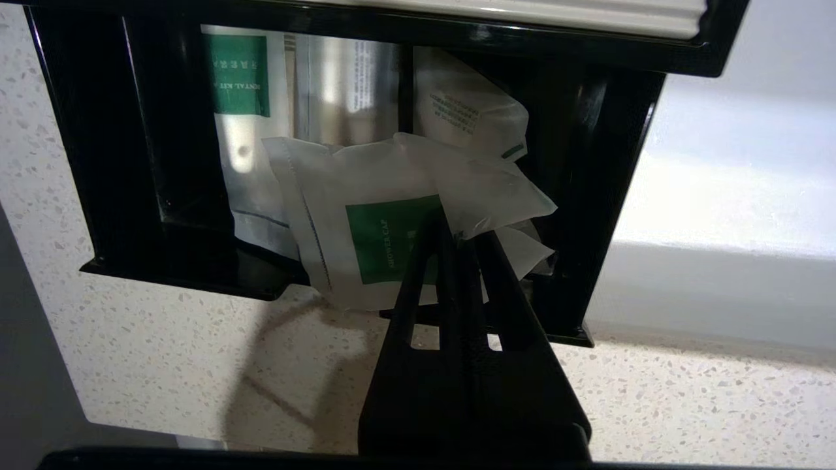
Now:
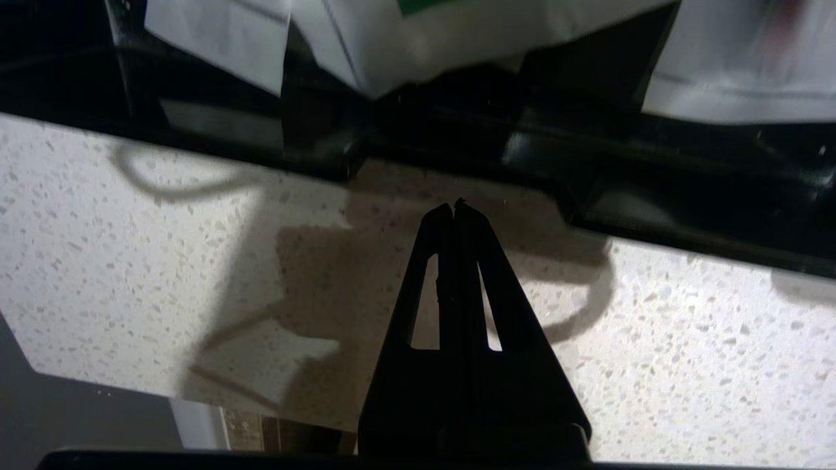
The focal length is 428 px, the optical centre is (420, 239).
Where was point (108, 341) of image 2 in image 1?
[144, 394]
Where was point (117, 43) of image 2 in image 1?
[163, 220]
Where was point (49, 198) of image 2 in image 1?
[112, 299]
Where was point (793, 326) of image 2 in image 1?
[594, 357]
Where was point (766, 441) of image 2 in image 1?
[610, 442]
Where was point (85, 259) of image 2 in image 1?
[132, 337]
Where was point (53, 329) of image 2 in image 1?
[105, 388]
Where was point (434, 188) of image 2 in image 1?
hidden
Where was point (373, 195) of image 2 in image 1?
[314, 288]
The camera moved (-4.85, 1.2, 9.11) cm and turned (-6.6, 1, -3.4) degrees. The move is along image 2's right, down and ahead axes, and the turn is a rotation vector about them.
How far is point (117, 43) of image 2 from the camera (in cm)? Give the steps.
Same point in image 1: (163, 220)
Lens distortion: small
Without the rotation = (163, 220) rotated by (6.6, -1, 3.4) degrees = (152, 154)
Parallax in y = 154 - 43 = 111 px
Pixels from centre = 154 - 239 = -85 px
Depth = (focal length · move down - pixels from centre · move ahead) / parallax = (428 · 1.2 - (-85) · 9.11) / 111 = (513.6 - (-774.35)) / 111 = 1287.95 / 111 = 11.6 cm
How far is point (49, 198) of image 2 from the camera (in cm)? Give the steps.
Same point in image 1: (112, 299)
Lens distortion: small
Without the rotation = (112, 299) rotated by (6.6, -1, 3.4) degrees = (101, 231)
Parallax in x = 101 - 49 = 52 px
Pixels from centre = 101 - 420 = -319 px
Depth = (focal length · move right - pixels from centre · move ahead) / parallax = (428 · (-4.85) - (-319) · 9.11) / 52 = (-2075.8 - (-2906.09)) / 52 = 830.29 / 52 = 16.0 cm
